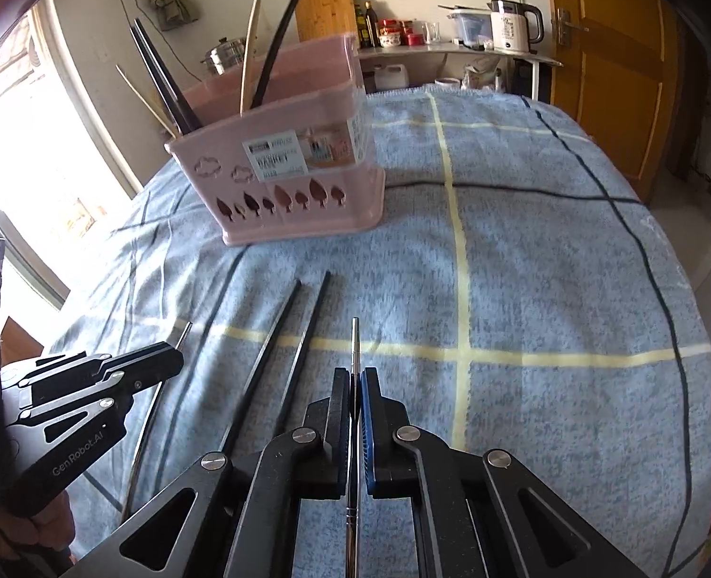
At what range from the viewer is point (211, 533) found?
4.1cm

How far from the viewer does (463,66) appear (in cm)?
105.4

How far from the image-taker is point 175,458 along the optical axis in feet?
0.434

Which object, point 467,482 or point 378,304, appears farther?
point 378,304

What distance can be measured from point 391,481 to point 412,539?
0.231 feet

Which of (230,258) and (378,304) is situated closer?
(378,304)

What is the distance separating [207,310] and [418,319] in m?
0.151

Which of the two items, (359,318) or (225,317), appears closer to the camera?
(359,318)

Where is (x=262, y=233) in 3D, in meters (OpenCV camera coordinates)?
(-0.078, -0.047, 0.234)

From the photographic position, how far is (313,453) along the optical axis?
0.230 ft

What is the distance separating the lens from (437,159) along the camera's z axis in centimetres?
25.9

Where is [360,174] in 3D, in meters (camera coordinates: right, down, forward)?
(0.004, -0.078, 0.189)

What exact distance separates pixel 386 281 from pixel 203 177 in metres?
0.159

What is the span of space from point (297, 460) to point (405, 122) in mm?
381

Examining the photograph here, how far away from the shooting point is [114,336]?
0.680 feet

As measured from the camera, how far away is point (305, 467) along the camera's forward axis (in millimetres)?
66

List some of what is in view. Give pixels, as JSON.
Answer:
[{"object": "white kettle", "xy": [510, 23]}, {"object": "bright window", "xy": [31, 143]}, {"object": "wooden door", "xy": [609, 81]}]

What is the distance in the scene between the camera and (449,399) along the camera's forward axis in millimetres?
129
